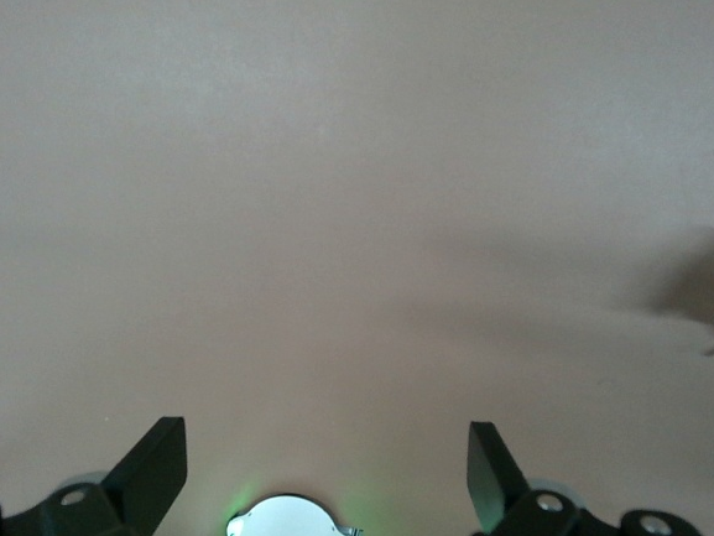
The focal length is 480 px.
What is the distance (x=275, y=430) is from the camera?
2.199 ft

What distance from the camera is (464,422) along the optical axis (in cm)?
65.0

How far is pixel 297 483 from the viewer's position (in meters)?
0.69

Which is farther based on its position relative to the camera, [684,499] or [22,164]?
[684,499]

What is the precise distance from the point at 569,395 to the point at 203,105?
59.1 cm

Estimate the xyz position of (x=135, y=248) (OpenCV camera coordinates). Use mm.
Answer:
(-285, -26, 616)

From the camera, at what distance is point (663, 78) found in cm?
53.0

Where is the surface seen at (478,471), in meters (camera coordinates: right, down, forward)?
(0.035, 0.058, 0.137)

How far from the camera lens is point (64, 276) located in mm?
632

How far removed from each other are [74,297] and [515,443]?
62.8 centimetres

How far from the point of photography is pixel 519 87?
1.775 ft

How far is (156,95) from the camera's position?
567 millimetres

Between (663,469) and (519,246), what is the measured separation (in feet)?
1.25

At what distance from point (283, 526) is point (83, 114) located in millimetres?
609

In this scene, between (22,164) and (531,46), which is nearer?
(531,46)

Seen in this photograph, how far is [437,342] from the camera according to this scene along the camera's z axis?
623mm

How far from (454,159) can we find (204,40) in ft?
1.05

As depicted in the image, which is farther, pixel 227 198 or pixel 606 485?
pixel 606 485

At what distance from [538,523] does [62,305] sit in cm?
69.7

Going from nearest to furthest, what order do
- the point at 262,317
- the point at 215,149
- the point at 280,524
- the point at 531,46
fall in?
the point at 531,46, the point at 215,149, the point at 262,317, the point at 280,524

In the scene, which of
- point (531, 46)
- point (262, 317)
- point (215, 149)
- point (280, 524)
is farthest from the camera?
point (280, 524)

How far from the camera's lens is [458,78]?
0.54 metres

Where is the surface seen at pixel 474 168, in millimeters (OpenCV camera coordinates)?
(139, -117, 566)
